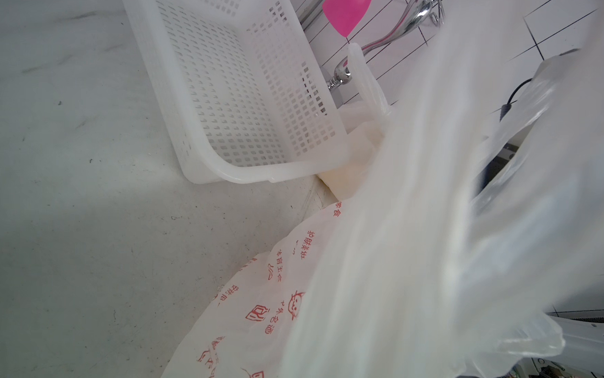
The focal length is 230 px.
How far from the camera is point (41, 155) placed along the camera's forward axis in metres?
0.185

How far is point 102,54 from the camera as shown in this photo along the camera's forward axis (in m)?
0.244

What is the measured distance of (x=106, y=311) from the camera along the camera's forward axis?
18.2 centimetres

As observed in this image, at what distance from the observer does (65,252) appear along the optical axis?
17.6cm

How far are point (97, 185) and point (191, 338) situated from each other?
14.9cm

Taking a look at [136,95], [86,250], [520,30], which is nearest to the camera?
[86,250]

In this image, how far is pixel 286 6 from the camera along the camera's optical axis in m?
0.394

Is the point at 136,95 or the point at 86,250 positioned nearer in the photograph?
the point at 86,250

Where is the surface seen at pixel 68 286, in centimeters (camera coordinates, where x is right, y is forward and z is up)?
(-17.0, 17.2, -6.6)

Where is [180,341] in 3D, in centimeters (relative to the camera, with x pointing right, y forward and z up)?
(-10.9, 20.9, -12.7)

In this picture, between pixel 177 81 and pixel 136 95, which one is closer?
pixel 177 81

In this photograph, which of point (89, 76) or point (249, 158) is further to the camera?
point (249, 158)

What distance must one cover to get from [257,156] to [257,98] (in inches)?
4.36

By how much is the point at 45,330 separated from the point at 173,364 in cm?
8.8

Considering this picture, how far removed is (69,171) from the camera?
19.4cm

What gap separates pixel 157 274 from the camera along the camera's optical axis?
21.4 centimetres

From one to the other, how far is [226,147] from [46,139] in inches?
6.61

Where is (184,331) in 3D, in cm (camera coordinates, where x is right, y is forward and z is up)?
(-10.7, 21.4, -12.2)

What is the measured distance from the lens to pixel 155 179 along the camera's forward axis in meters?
0.240

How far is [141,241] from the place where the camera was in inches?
8.39

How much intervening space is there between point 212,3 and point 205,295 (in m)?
0.403

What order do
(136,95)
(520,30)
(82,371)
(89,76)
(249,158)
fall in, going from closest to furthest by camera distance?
(82,371), (89,76), (136,95), (249,158), (520,30)

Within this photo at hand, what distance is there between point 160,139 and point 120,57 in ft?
0.312
